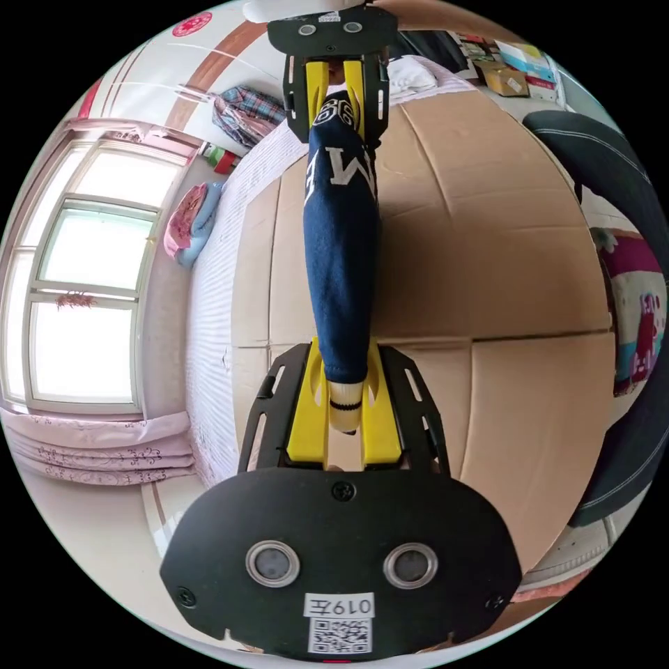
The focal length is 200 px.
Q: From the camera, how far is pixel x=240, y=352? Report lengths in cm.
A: About 70.3 cm
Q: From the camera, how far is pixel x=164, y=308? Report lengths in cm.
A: About 140.0 cm
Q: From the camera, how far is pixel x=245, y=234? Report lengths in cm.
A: About 76.6 cm
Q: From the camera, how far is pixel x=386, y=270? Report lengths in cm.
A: About 35.7 cm
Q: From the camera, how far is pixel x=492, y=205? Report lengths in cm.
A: About 23.0 cm
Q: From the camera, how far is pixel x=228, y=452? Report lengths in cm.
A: About 80.7 cm
